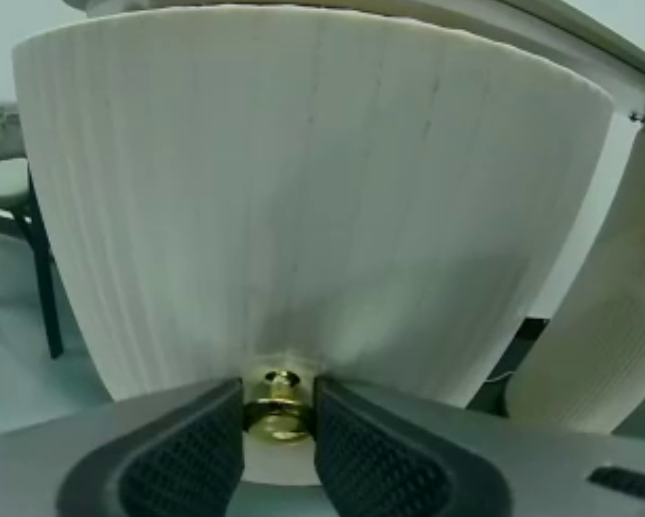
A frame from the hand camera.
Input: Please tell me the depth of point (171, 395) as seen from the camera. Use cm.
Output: 9.5 cm
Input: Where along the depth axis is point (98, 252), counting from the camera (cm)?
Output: 10.5 cm
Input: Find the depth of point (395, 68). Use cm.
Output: 8.1 cm
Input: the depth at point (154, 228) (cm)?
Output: 10.1 cm
